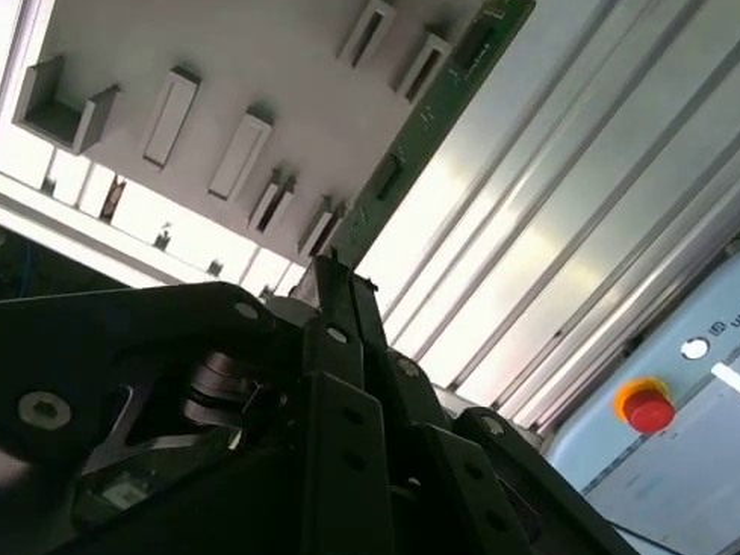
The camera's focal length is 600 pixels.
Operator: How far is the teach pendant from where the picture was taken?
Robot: It's 17.0 inches away.
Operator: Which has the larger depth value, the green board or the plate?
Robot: I think the plate.
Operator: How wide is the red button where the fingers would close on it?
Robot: 1.2 inches
